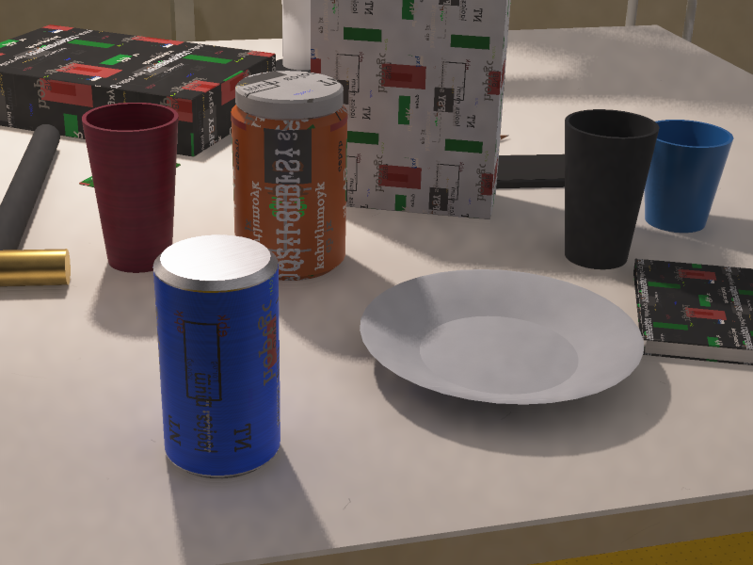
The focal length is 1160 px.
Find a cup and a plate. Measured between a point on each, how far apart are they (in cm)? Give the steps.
Cup: pixel (684, 174), depth ≈ 94.4 cm
Plate: pixel (502, 336), depth ≈ 79.3 cm
Difference in the image plane ≈ 20.7 cm
Depth difference = 94.4 - 79.3 = 15.1 cm
Straight-line distance = √(difference in the image plane² + depth difference²) = √(20.7² + 15.1²) = 25.6 cm
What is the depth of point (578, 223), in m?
0.893
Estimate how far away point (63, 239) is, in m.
0.929
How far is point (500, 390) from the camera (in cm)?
72.9
